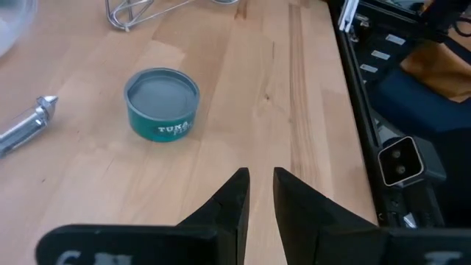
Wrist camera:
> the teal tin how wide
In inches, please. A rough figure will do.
The span of the teal tin from edge to edge is 2 in.
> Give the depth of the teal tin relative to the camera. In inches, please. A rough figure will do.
In this image, the depth of the teal tin is roughly 9 in.
